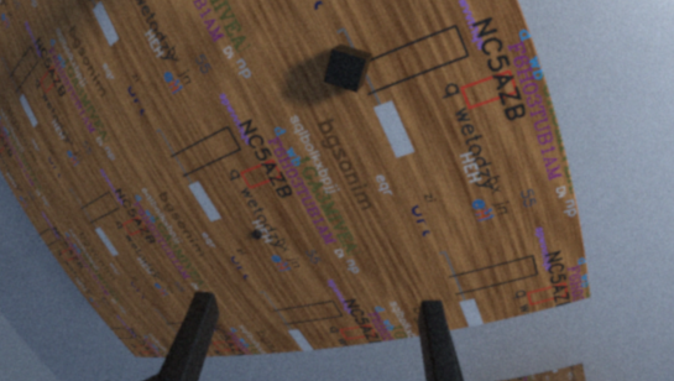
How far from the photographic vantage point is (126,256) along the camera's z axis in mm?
682

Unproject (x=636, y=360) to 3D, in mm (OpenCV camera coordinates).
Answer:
(1226, 706, 1234)

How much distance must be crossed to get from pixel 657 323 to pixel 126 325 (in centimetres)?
173.8

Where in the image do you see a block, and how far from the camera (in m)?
(348, 67), 0.374 m

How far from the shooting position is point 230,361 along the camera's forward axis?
187.7 cm

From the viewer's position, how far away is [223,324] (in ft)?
2.278

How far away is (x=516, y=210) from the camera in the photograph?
1.433ft

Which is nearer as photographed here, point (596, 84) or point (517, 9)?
point (517, 9)

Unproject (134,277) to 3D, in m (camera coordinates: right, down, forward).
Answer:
(-0.397, 0.171, 0.709)

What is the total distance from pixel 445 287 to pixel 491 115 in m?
0.243

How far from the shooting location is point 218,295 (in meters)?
0.653

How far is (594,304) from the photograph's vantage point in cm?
116.2

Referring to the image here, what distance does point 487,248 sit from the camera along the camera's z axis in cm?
47.1

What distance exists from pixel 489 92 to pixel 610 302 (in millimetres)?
1203

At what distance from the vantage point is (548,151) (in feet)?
1.289

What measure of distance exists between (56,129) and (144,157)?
214 millimetres
